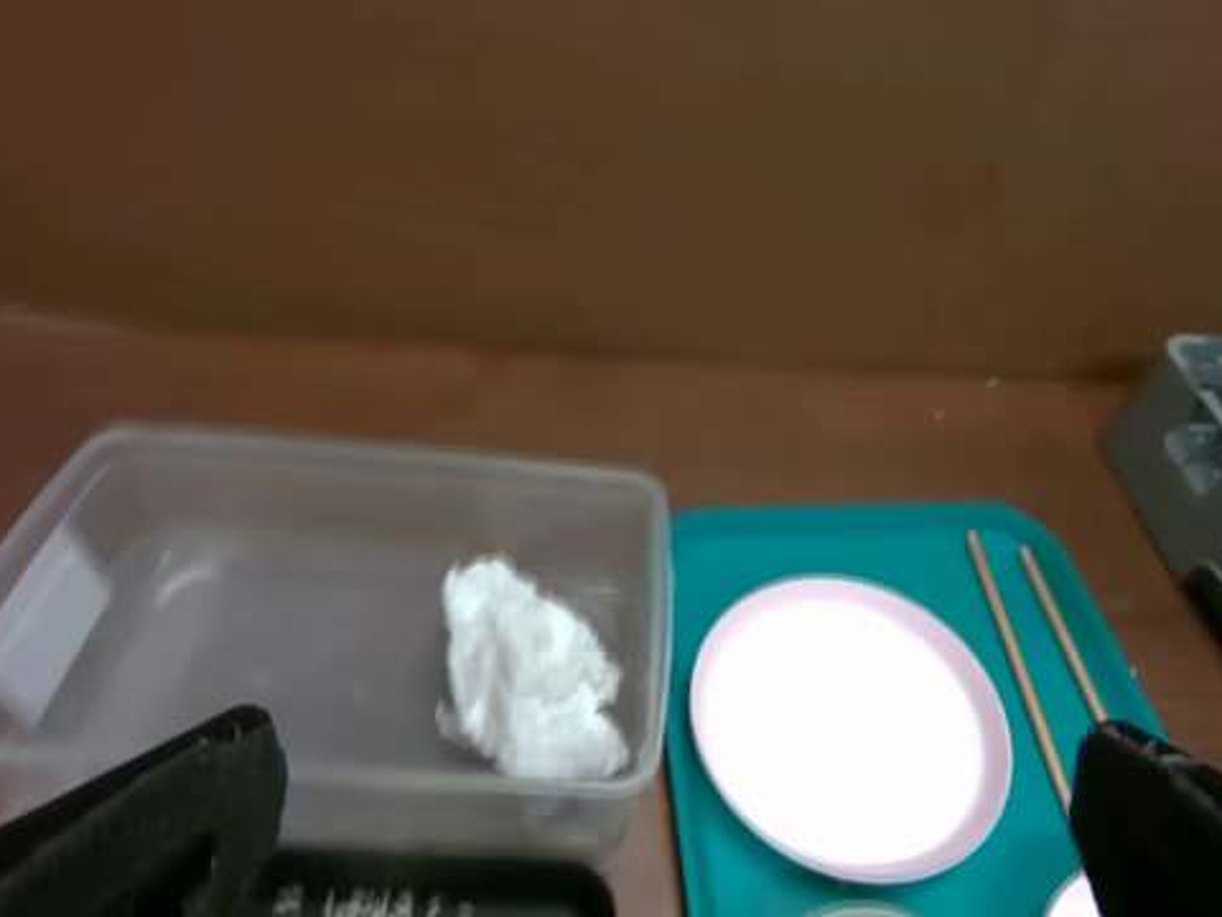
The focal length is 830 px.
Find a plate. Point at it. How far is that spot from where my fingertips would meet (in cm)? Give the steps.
Where the fingertips would meet: pixel (674, 754), depth ~ 9.5 cm
Plate: pixel (846, 704), depth ~ 49.6 cm
Ahead = object depth - fingertip depth = 49.6 - 9.5 = 40.1 cm
Right of the fingertips ~ 9.9 cm
Down from the fingertips ~ 11.2 cm
Distance = sqrt(ahead**2 + right**2 + down**2) = sqrt(40.1**2 + 9.9**2 + 11.2**2) = 42.8 cm
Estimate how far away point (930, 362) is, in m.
0.733
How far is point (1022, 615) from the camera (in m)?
0.563
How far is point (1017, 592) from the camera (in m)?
0.576
